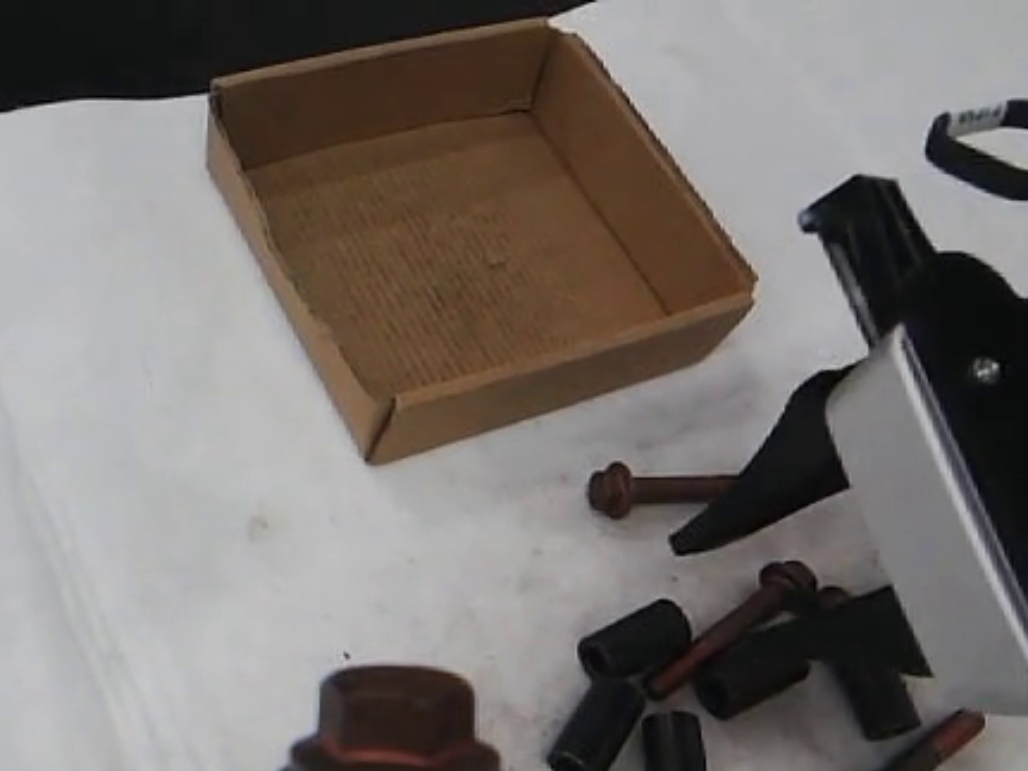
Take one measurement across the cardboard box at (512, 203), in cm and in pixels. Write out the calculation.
Physical size ≈ 16.5 cm
Endpoints: (271, 282), (666, 154)
Size in the image = √((666 - 271)² + (282 - 154)²) = 415 px
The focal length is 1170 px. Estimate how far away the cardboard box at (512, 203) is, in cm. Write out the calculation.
Depth = focal length × physical size / size in the image = 1170 × 16.5 / 415 = 46.5 cm
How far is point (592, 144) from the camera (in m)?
0.486
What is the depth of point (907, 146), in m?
0.552
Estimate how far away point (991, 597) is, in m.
0.195
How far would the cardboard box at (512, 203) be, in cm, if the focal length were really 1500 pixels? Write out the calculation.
Depth = focal length × physical size / size in the image = 1500 × 16.5 / 415 = 59.6 cm
